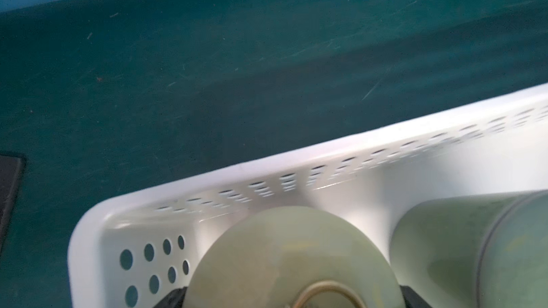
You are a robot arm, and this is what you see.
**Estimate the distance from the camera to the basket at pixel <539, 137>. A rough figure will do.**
171mm

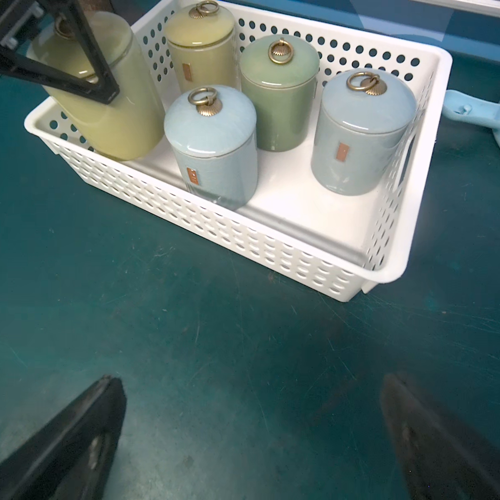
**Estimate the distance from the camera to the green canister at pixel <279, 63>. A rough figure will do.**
271mm

